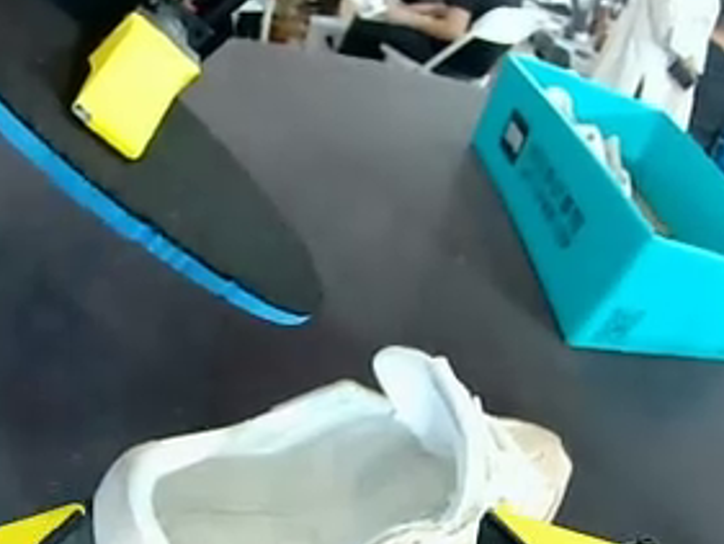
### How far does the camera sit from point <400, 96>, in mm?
Roughly 788 mm.

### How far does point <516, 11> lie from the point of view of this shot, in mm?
Its depth is about 1703 mm.

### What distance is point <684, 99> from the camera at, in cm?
I'd estimate 176.4 cm.

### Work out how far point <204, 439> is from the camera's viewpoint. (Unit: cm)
Around 23.1 cm.

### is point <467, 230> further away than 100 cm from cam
no

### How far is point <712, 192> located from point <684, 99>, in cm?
It comes to 149.2 cm.

